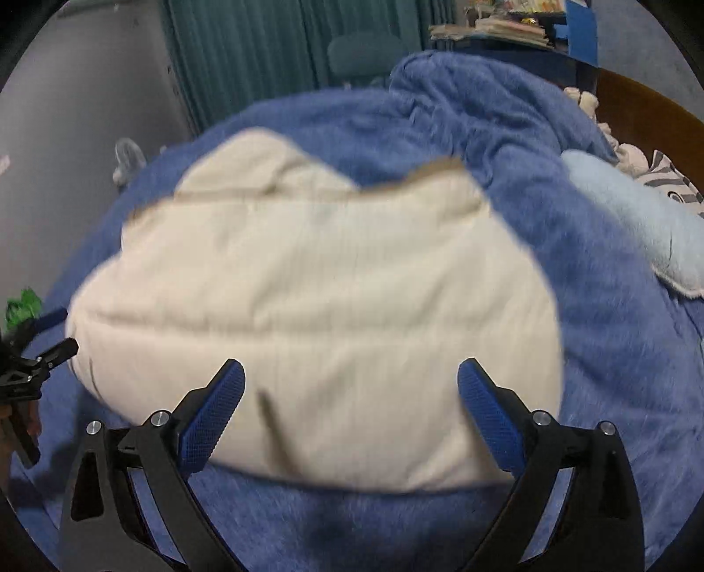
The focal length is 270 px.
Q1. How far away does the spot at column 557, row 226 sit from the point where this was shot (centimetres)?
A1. Estimated at 24.6 cm.

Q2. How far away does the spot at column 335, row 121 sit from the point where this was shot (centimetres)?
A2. Estimated at 55.9 cm.

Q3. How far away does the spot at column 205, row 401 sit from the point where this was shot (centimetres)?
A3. Estimated at 7.8 cm.

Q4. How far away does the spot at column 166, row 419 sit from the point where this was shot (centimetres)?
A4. Estimated at 6.3 cm.

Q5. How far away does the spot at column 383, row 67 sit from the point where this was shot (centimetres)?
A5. Estimated at 92.0 cm.

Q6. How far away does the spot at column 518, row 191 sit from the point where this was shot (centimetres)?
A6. Estimated at 30.8 cm.

